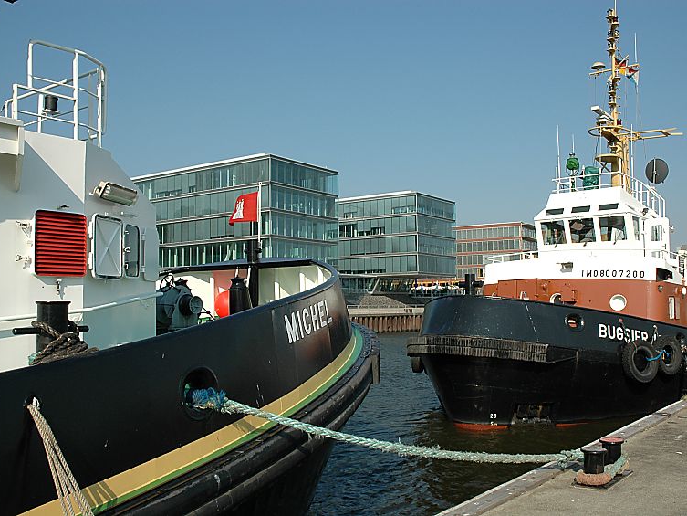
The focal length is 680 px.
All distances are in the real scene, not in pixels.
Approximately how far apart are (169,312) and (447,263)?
6580cm

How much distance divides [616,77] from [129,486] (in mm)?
16941

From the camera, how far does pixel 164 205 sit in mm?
54540

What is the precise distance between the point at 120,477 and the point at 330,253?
51.8 meters

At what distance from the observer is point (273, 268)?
9518 millimetres

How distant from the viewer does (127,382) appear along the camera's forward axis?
3.75 metres

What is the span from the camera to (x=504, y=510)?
521cm

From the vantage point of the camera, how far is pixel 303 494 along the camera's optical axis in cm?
590

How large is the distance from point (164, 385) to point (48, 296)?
1755 millimetres

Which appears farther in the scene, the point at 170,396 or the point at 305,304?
the point at 305,304

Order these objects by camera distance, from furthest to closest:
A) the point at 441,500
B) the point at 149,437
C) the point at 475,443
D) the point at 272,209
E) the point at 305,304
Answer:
the point at 272,209 → the point at 475,443 → the point at 441,500 → the point at 305,304 → the point at 149,437

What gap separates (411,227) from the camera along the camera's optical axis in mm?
69104

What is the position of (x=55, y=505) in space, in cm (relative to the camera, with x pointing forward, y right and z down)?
(333, -140, 120)

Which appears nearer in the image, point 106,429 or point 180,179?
point 106,429

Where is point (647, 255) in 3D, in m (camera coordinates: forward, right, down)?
(14.06, 6.36, -0.06)

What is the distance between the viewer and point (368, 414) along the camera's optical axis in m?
14.9

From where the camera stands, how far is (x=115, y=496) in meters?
3.59

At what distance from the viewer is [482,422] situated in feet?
38.2

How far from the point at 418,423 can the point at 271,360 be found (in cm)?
901

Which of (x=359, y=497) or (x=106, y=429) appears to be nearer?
(x=106, y=429)

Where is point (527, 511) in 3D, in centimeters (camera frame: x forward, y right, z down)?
(516, 141, 194)

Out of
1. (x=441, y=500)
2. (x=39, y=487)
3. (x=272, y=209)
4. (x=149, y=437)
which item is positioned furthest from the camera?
(x=272, y=209)

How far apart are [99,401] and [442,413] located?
37.4 feet
